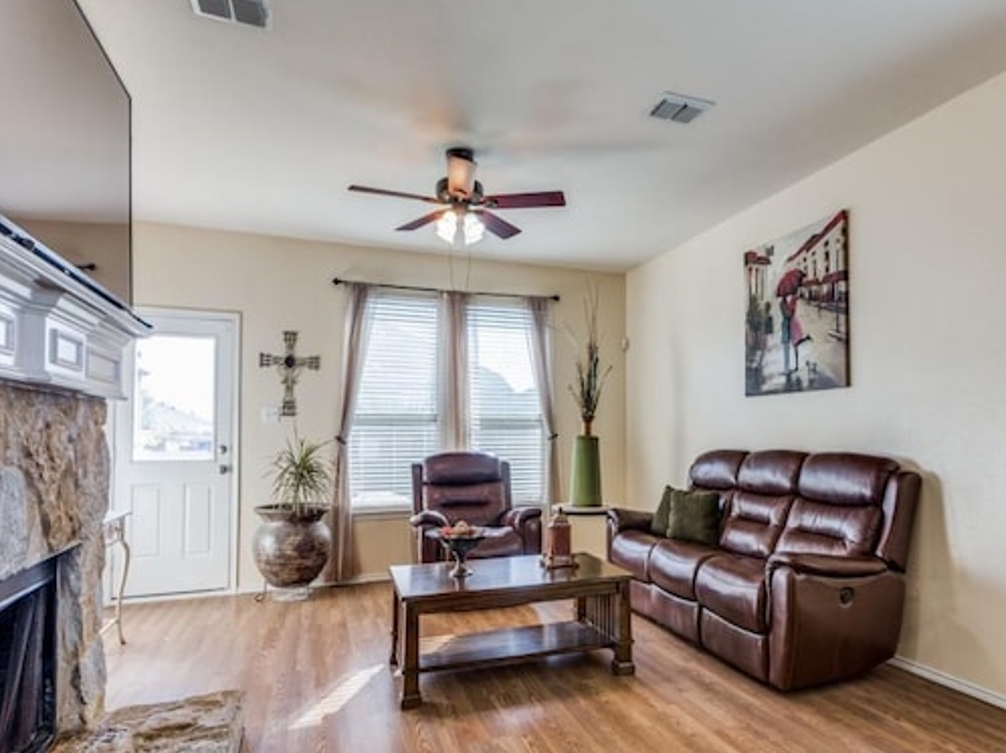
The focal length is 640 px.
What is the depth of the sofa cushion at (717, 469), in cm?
428.1
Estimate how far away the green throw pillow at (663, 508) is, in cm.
421.9
